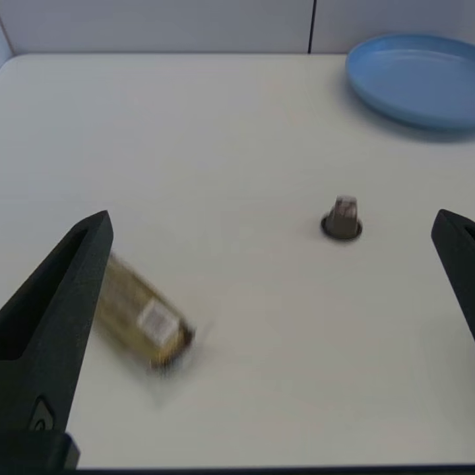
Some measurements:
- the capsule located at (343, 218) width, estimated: 3.4 centimetres
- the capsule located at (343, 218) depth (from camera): 34.3 centimetres
